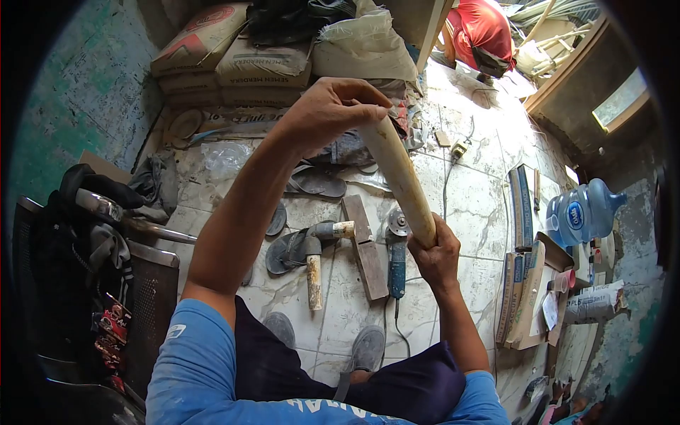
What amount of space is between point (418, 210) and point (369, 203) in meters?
0.464

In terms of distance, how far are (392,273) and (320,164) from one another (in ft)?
1.408

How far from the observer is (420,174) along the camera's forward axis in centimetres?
81.6

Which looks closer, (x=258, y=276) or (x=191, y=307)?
(x=191, y=307)

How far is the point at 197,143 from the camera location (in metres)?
0.776

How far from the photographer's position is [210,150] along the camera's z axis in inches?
30.45

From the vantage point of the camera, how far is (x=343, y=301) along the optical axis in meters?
0.673

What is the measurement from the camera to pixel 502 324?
0.661m

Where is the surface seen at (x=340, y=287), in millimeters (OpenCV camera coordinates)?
(3, 230, 685)

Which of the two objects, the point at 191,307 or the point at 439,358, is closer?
the point at 191,307

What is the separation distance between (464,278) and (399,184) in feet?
2.195

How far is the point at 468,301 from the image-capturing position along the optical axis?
70.2 cm

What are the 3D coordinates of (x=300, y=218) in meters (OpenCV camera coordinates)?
(-0.134, 0.004, 0.734)

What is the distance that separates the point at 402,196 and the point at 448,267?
0.501ft

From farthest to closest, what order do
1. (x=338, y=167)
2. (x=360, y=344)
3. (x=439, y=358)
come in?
(x=338, y=167) > (x=360, y=344) > (x=439, y=358)

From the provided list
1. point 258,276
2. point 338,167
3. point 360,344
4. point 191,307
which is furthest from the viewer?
point 338,167

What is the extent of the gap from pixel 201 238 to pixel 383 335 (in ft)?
2.002

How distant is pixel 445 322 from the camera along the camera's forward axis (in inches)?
13.15

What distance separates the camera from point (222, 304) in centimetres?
24.3

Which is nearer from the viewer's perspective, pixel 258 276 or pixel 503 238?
pixel 258 276

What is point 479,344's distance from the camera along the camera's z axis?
0.978 ft

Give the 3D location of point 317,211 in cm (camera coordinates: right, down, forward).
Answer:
(-7.6, -2.0, 74.5)

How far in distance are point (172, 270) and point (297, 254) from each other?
0.406m
